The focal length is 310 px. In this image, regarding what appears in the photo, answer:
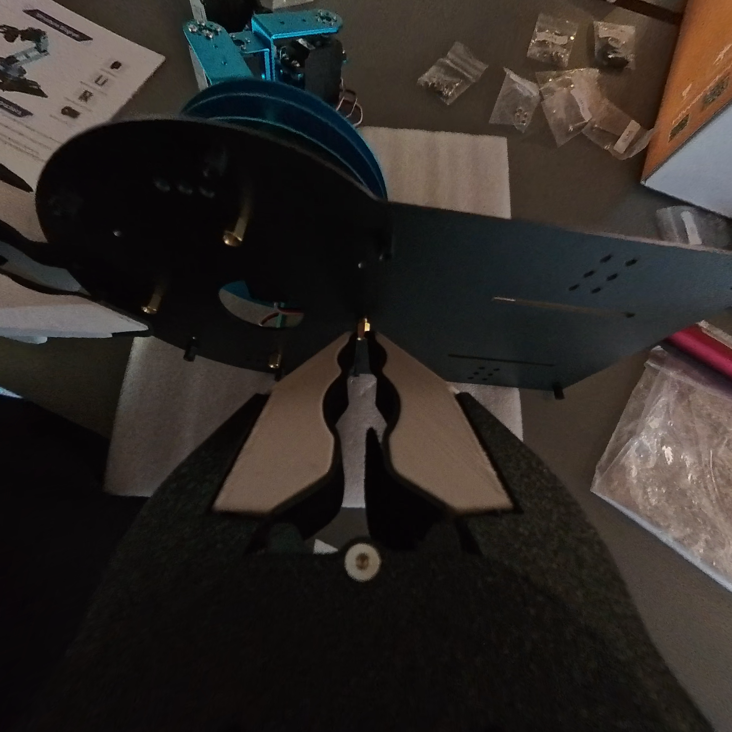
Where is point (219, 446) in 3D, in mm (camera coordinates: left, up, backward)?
(37, -20, -78)

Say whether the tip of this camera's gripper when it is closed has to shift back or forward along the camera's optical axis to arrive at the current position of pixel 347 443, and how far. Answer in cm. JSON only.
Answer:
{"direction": "forward", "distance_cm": 5.8}

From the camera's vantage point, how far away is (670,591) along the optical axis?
0.199m

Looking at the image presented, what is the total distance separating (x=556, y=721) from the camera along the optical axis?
0.037 meters

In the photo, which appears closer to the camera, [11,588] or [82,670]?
[82,670]

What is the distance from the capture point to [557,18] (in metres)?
0.313

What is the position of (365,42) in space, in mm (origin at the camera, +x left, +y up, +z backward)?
(1, 313, -298)

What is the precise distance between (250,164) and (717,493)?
0.335 metres

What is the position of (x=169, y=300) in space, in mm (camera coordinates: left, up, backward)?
(95, 31, -149)

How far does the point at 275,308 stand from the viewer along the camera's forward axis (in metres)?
0.172

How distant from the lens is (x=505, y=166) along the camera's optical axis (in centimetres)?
26.7

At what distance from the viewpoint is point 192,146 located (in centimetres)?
8.4

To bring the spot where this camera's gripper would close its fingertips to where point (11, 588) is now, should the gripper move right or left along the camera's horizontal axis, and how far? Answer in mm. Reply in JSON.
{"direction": "left", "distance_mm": 179}

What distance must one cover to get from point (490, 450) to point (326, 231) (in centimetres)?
8.7

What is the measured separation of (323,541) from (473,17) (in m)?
0.497

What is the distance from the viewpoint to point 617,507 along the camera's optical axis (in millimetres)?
207

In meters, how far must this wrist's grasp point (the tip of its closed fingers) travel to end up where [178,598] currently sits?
0.120

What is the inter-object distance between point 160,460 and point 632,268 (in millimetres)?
273

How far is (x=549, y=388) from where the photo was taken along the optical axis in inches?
8.81

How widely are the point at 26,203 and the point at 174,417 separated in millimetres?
133

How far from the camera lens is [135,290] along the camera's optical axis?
5.58 inches

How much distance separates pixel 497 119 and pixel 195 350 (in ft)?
1.065

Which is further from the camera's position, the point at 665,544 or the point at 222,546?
the point at 665,544

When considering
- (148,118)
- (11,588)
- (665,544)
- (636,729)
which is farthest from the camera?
(665,544)

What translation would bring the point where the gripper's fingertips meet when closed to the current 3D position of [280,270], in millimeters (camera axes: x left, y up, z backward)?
(34, 24, 26)

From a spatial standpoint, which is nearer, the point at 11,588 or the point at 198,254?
the point at 198,254

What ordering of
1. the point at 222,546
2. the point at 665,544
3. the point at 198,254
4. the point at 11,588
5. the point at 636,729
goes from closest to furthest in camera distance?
1. the point at 636,729
2. the point at 222,546
3. the point at 198,254
4. the point at 11,588
5. the point at 665,544
